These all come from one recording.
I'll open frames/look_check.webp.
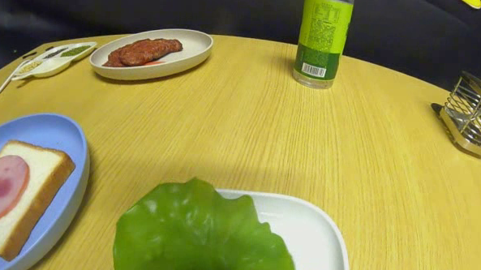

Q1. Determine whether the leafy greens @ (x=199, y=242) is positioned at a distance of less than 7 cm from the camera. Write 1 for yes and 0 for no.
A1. 0

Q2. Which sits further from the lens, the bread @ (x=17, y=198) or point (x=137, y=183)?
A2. Point (x=137, y=183)

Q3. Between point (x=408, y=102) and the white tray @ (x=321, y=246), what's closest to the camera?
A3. The white tray @ (x=321, y=246)

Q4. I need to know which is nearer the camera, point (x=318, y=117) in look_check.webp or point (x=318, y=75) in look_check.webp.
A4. Point (x=318, y=117) in look_check.webp

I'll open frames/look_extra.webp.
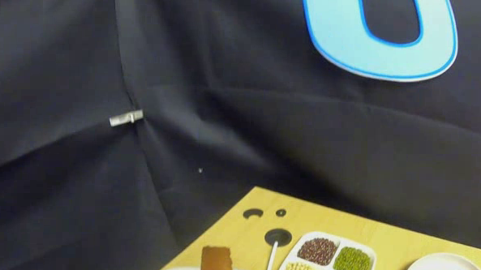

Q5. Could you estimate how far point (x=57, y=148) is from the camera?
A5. 56.9 cm

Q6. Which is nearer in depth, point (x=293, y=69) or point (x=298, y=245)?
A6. Point (x=298, y=245)

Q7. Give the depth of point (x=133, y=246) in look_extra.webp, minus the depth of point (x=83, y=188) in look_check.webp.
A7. 58.7 cm

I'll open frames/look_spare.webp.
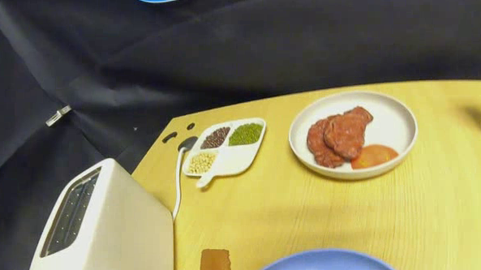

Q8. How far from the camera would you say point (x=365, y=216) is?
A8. 27.9 cm

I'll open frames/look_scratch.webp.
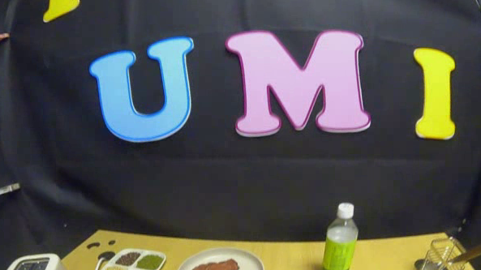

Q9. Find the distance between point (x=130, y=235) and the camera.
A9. 76.6 cm

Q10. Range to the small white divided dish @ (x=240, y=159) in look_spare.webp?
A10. 45.5 cm

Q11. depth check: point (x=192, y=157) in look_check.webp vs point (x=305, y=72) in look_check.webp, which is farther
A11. Point (x=305, y=72) in look_check.webp

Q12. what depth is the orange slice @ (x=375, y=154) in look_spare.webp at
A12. 34.5 cm

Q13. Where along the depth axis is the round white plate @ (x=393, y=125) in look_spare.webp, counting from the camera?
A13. 38.5 cm

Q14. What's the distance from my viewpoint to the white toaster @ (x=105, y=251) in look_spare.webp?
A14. 21.6 cm

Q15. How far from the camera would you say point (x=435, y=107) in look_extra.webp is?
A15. 41.4 cm

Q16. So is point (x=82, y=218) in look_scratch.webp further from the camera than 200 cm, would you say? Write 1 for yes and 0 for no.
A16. 0

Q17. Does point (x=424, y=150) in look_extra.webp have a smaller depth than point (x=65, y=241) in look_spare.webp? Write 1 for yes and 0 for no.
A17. 0

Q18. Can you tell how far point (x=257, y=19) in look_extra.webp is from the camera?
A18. 55.0 cm

